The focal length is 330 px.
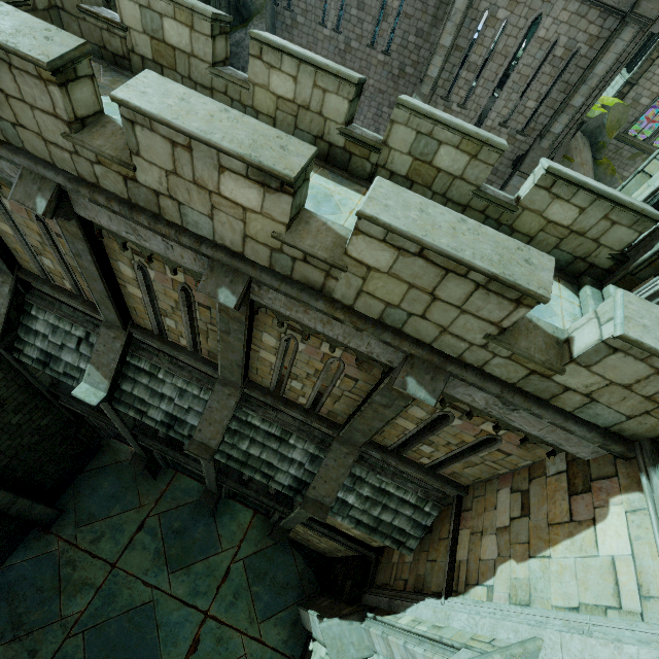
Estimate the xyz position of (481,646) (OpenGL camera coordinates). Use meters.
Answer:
(2.34, -4.88, -5.08)

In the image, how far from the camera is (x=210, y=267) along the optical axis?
479 cm

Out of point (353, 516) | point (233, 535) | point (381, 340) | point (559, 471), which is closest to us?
point (381, 340)

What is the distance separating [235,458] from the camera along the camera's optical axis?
9.04 metres

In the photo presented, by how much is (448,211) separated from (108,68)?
26.1 feet

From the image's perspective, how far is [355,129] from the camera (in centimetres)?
639

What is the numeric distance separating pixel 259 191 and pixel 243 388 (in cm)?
535

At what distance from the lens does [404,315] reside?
4.36 metres

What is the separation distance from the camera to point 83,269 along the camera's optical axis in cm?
664

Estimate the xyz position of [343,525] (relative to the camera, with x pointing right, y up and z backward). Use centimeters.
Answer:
(43, -612, -1027)

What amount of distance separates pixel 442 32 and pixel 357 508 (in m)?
20.1

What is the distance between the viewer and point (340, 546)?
12055 millimetres

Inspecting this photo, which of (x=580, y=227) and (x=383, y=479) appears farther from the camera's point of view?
(x=383, y=479)

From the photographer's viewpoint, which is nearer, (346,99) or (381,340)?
(381,340)

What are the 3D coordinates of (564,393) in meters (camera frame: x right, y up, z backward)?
(3.08, -0.84, -4.31)

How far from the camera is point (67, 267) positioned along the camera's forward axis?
7.57m

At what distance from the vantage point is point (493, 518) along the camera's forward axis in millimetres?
6867

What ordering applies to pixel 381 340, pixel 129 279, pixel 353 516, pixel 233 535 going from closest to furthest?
1. pixel 381 340
2. pixel 129 279
3. pixel 353 516
4. pixel 233 535

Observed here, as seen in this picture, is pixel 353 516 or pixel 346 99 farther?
pixel 353 516

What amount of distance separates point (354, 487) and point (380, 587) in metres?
4.01

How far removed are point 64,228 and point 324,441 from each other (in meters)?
7.13

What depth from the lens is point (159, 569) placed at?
45.1 feet

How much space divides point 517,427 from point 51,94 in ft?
26.1
